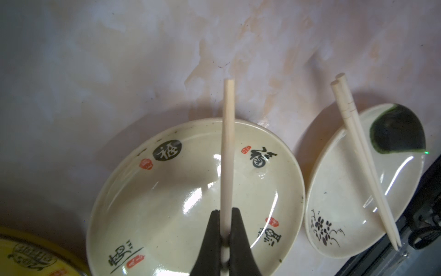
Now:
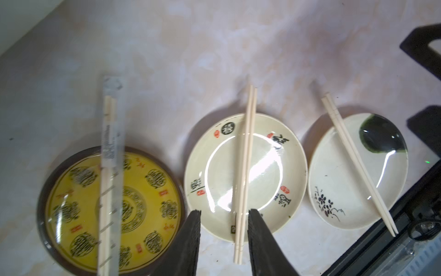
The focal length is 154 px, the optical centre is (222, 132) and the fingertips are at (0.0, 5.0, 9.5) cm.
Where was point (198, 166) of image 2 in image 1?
[118, 224]
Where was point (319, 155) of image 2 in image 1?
[320, 169]
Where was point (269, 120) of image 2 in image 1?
[245, 127]
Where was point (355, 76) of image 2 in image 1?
[372, 46]
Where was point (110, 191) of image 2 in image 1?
out of view
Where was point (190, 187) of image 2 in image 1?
[110, 263]
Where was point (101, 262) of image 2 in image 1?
out of view
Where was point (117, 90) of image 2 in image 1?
out of view
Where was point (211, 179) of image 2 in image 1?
[152, 234]
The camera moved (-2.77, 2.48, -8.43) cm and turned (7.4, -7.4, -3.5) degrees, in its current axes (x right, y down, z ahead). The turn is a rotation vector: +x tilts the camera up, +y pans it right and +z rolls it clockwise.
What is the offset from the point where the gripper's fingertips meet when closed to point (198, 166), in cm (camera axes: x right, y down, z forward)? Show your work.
In image 1: (118, 224)
Lens distortion: small
Without the rotation = (118, 224) rotated by (-7.4, 7.4, 3.5) degrees = (132, 238)
Parallax in y = 238 - 166 = 72 px
Pixels from centre = 238 - 132 = 106 px
Depth = (focal length * move down - pixels from centre * move ahead) / parallax = (154 * 2.48 - 106 * (-8.43)) / 72 = (381.92 - (-893.58)) / 72 = 1275.5 / 72 = 17.7 cm
Right of the camera ~ -2.7 cm
Down from the camera ~ 3.7 cm
From the fingertips = (right, down, depth) - fingertips = (-2.7, 3.7, 17.7) - (0.0, 5.0, 9.5) = (-2.7, -1.3, 8.2) cm
Between the fingers? no
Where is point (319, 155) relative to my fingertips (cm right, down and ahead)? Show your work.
In image 1: (320, 169)
Lens distortion: small
Without the rotation = (320, 169) rotated by (-7.4, 7.4, 3.5) degrees = (353, 203)
Parallax in y = 203 - 155 = 48 px
Pixels from centre = 203 - 132 = 71 px
Depth = (focal length * move down - pixels from centre * move ahead) / parallax = (154 * 2.48 - 71 * (-8.43)) / 48 = (381.92 - (-598.53)) / 48 = 980.45 / 48 = 20.4 cm
Right of the camera ~ 12.8 cm
Down from the camera ~ 2.9 cm
From the fingertips = (right, down, depth) - fingertips = (12.8, 2.9, 20.4) - (0.0, 5.0, 9.5) = (12.8, -2.1, 10.9) cm
Between the fingers? no
